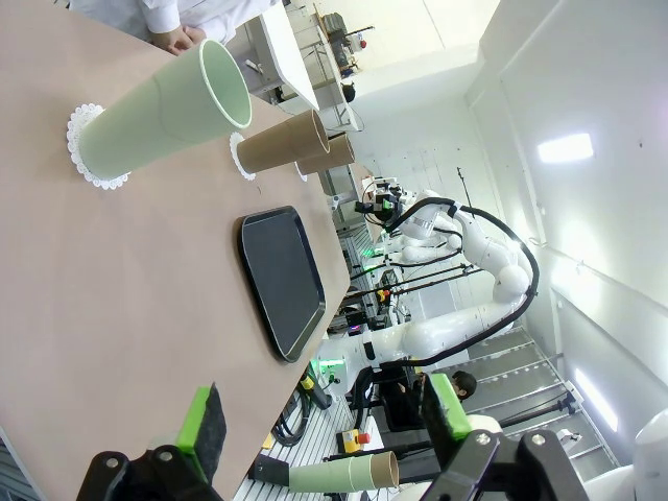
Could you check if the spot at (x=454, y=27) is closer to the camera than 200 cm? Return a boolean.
false
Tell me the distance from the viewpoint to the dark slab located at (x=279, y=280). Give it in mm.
740 mm
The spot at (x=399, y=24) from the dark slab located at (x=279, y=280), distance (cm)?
471.0 cm
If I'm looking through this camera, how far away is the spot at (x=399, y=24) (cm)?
418.0 cm
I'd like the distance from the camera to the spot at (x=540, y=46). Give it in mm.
2586 mm
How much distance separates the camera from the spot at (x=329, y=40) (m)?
4.315 m
